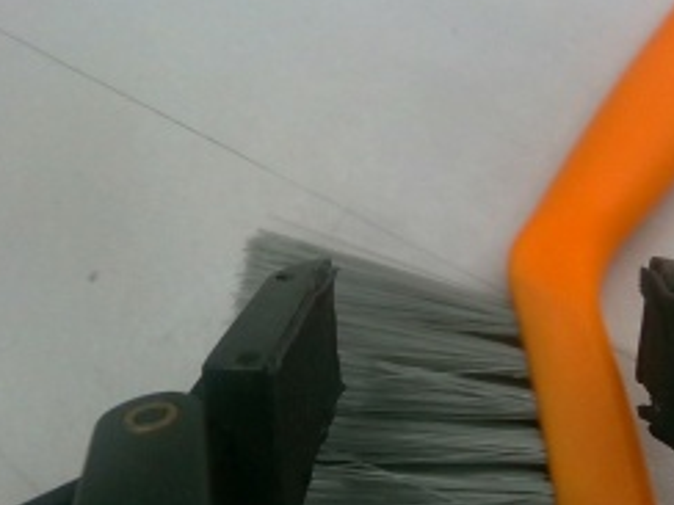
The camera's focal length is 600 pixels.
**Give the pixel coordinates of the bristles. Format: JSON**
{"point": [432, 395]}

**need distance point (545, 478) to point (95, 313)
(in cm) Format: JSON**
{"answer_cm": 12.0}

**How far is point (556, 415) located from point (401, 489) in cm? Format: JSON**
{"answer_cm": 3.0}

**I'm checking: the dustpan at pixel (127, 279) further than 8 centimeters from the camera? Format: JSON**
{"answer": null}

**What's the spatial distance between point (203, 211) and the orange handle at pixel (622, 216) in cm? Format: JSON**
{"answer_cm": 10.6}

